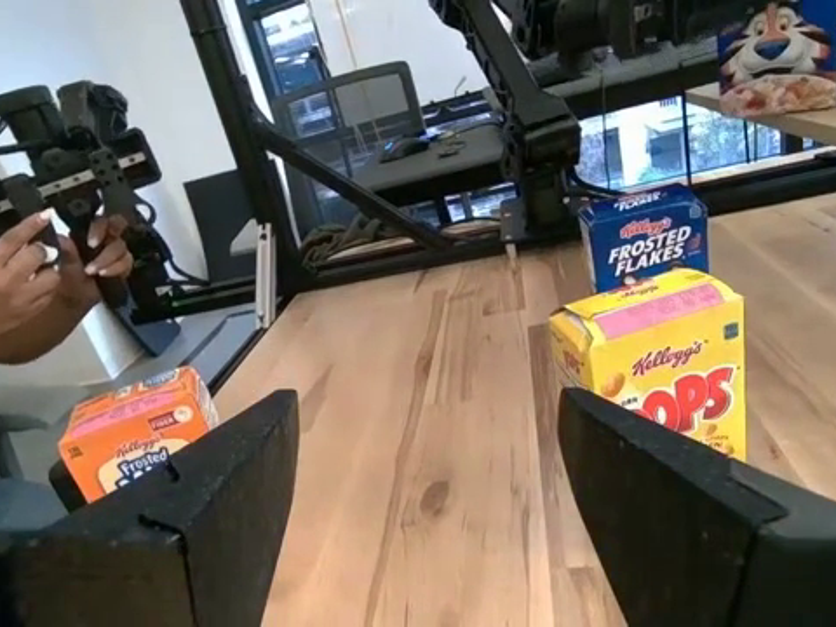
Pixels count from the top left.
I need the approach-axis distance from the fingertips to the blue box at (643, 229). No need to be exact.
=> approx. 276 mm
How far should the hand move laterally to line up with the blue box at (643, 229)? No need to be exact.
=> 163 mm right
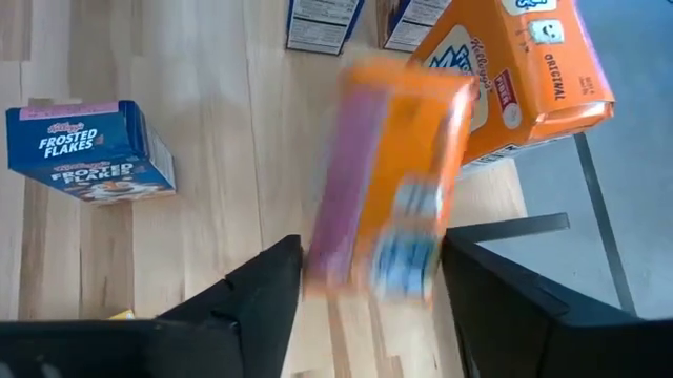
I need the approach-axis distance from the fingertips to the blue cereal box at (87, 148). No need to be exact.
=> approx. 115 mm
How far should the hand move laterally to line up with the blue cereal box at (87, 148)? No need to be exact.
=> 173 mm left
